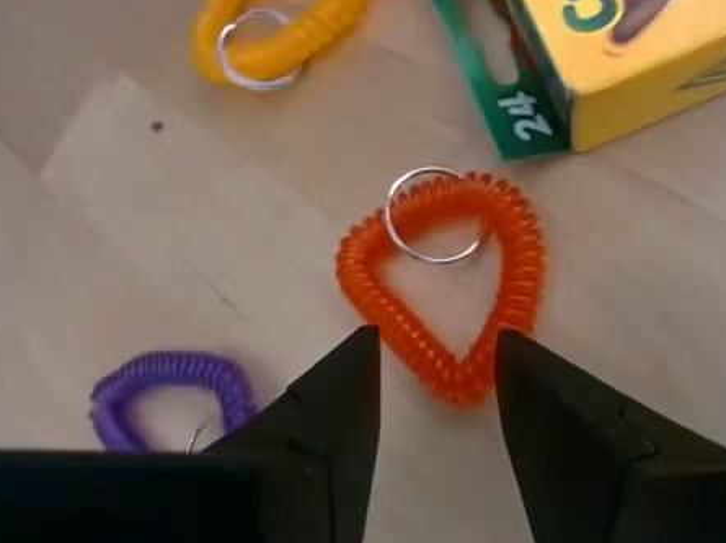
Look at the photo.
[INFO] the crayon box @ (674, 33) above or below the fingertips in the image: above
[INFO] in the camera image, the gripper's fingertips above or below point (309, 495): above
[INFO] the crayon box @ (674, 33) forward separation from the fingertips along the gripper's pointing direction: 6 millimetres
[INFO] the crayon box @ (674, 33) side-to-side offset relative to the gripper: 42 millimetres to the right
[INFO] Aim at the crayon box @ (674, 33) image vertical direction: up
